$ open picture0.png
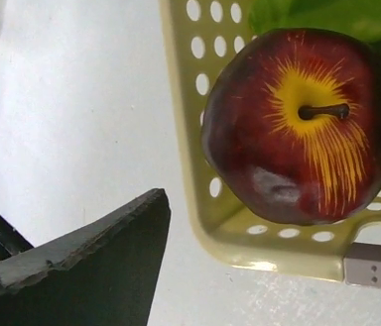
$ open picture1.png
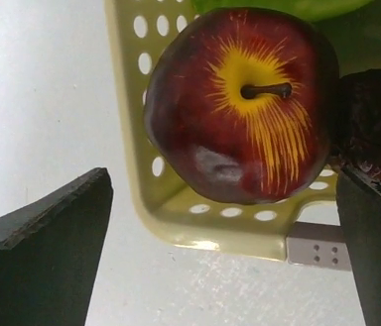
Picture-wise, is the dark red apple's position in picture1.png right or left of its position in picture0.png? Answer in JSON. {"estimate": "left"}
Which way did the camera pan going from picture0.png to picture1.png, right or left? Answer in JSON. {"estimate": "right"}
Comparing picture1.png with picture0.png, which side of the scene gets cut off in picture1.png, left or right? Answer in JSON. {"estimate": "left"}
